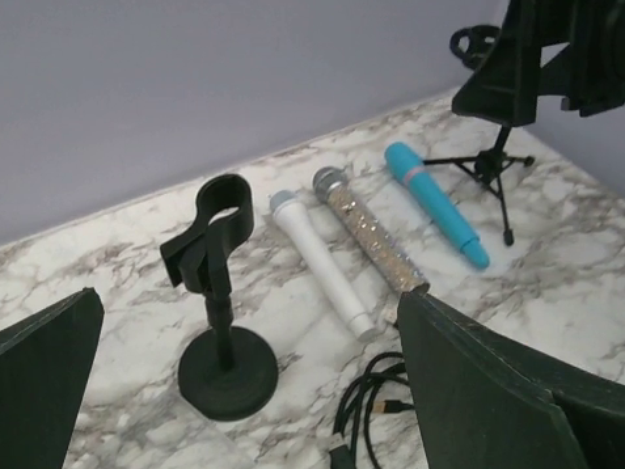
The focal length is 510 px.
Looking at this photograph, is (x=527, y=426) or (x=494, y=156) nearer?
(x=527, y=426)

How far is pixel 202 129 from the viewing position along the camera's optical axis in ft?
2.39

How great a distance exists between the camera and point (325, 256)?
649mm

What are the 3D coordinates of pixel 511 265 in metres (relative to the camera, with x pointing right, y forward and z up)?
(0.261, 0.693, -0.041)

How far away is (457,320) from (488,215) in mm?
673

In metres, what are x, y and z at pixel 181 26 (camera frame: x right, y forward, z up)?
(-0.159, 0.612, 0.251)

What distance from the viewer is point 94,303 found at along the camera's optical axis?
5.45 inches

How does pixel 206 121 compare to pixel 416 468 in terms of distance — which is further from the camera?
pixel 206 121

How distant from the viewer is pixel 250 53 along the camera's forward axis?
690 mm

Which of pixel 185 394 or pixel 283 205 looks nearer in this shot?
pixel 185 394

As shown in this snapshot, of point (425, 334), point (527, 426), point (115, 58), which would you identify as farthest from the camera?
point (115, 58)

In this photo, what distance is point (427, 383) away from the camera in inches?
4.95

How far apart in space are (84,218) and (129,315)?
0.19 metres

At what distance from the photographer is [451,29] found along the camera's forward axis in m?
0.88

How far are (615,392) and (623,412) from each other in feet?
0.05

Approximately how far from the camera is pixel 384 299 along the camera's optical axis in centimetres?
64.2

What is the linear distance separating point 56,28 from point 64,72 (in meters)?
0.05

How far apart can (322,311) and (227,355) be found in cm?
14.6

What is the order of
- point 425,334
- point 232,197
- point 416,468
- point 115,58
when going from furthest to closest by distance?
point 115,58
point 416,468
point 232,197
point 425,334

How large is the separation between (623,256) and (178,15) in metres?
0.66

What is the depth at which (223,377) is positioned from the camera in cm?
53.7

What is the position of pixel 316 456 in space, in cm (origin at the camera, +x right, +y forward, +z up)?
(0.4, 50.6, -22.1)

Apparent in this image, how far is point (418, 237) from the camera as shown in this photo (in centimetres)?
71.6
